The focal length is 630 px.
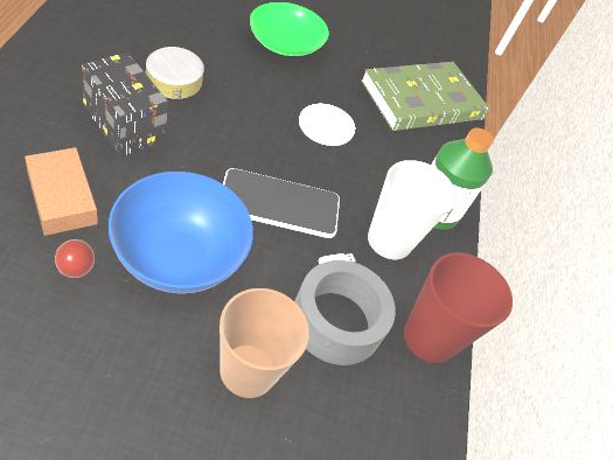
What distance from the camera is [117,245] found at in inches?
26.84

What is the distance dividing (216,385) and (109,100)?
375 millimetres

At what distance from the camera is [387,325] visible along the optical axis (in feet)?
2.296

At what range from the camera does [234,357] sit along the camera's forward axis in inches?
22.90

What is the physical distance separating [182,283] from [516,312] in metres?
0.779

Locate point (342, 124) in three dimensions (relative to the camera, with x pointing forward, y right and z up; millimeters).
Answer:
(947, 54, 159)

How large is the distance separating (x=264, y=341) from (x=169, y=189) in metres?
0.218

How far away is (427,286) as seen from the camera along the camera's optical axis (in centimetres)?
67.3

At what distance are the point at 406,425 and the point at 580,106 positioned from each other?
2.818 feet

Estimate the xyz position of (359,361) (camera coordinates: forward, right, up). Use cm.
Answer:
(71.4, 5.7, -14.5)

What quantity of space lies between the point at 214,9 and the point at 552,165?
0.750m

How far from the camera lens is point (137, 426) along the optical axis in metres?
0.616

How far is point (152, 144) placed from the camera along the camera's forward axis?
83.5 cm

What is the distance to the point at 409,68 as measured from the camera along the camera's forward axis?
1.038m

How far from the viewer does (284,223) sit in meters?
0.801

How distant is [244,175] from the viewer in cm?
83.4

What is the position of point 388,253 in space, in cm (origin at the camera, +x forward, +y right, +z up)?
(80.9, 10.2, -3.0)
